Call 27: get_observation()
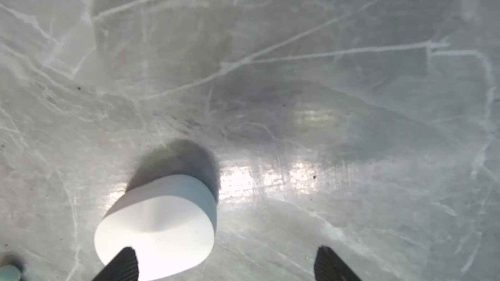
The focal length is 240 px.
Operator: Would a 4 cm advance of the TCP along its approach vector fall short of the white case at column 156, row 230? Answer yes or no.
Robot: no
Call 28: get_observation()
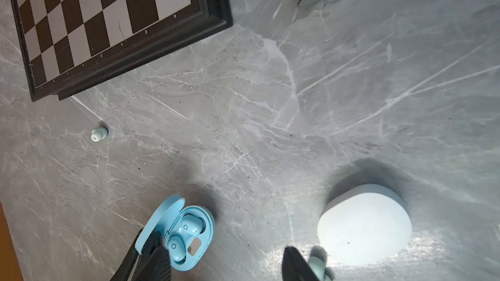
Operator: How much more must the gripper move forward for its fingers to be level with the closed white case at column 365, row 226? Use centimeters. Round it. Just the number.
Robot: 5
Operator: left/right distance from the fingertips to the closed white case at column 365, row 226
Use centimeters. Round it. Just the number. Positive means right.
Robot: 9
